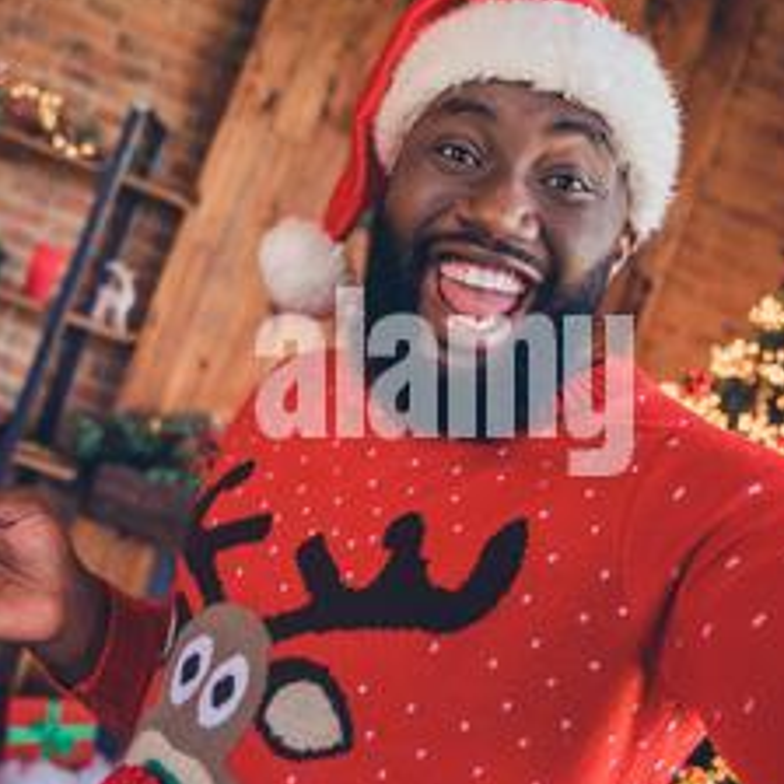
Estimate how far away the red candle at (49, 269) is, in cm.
366.8
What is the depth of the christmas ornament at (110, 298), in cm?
370.3
